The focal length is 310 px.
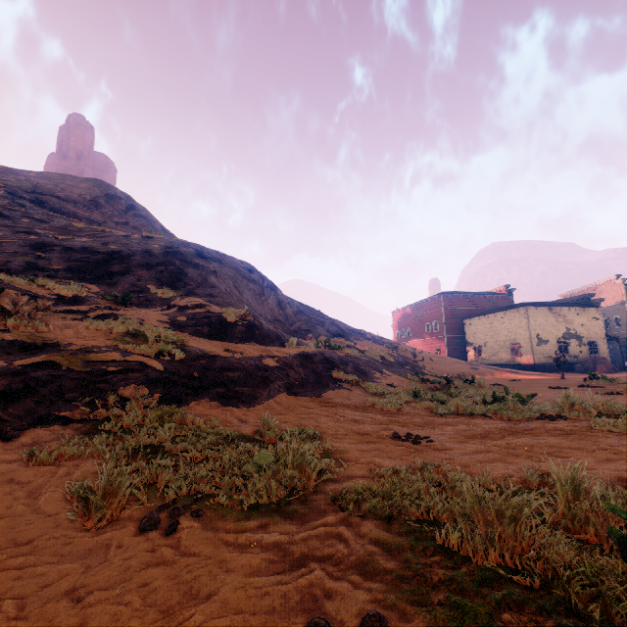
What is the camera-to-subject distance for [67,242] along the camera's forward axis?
14.5 m

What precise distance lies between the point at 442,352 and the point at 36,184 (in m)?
47.6

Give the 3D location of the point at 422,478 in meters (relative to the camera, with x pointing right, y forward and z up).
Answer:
(1.07, 3.07, -1.62)

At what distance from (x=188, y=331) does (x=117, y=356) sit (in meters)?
4.10

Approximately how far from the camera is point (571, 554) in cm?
170

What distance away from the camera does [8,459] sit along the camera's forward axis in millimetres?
3168

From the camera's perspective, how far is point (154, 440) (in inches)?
157

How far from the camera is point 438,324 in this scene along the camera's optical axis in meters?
45.5

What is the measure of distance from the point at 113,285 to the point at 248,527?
12.8 metres

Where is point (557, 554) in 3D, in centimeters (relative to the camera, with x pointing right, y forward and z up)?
(132, 169, -130)

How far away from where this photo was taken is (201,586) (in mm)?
1678

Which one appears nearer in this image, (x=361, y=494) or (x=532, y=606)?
(x=532, y=606)

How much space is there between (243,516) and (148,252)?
16.6 metres

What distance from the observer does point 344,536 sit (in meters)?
2.12

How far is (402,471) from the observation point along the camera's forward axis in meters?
3.19

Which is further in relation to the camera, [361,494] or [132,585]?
[361,494]

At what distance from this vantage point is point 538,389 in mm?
12922

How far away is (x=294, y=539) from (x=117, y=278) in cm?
1373

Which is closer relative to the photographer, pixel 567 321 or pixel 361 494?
pixel 361 494

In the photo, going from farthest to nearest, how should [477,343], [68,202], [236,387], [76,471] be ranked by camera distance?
1. [477,343]
2. [68,202]
3. [236,387]
4. [76,471]

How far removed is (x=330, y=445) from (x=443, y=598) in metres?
2.84

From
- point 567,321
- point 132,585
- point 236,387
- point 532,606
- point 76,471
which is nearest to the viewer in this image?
point 532,606

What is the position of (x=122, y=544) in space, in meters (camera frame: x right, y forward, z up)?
(-1.25, 2.05, -1.51)
